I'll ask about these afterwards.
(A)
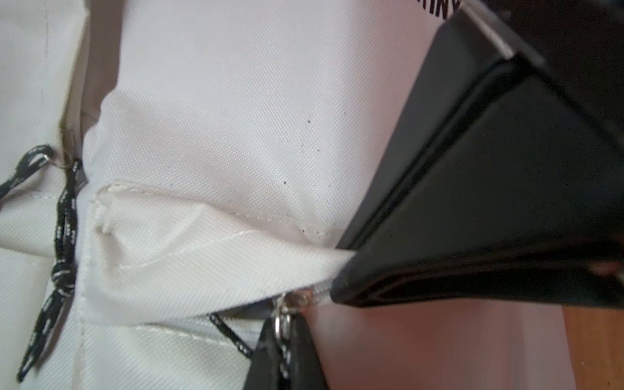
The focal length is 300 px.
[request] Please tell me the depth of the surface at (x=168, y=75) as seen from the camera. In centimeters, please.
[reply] Around 13.4 centimetres.
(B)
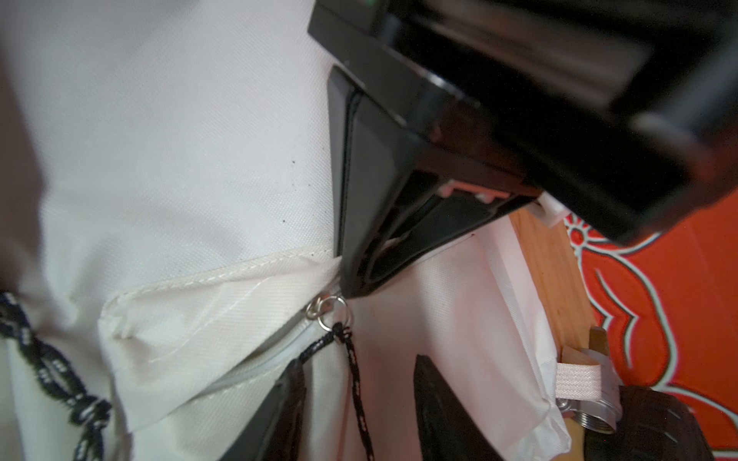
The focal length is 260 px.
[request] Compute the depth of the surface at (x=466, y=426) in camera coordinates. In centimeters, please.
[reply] Around 6.2 centimetres.
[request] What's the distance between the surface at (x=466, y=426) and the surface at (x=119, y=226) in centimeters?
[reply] Around 12.5 centimetres.
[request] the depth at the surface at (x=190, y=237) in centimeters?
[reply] Around 9.6 centimetres.
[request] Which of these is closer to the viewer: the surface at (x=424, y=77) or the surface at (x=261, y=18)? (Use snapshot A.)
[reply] The surface at (x=424, y=77).
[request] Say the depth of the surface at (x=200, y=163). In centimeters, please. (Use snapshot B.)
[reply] Around 10.5 centimetres.
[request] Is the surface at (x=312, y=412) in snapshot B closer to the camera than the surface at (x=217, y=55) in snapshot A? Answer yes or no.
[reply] Yes.
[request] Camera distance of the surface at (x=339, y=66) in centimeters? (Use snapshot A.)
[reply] Around 11.9 centimetres.
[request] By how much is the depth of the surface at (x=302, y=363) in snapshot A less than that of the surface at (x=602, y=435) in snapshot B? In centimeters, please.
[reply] 19.2 centimetres.
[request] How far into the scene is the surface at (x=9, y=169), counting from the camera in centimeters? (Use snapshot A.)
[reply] Around 15.0 centimetres.
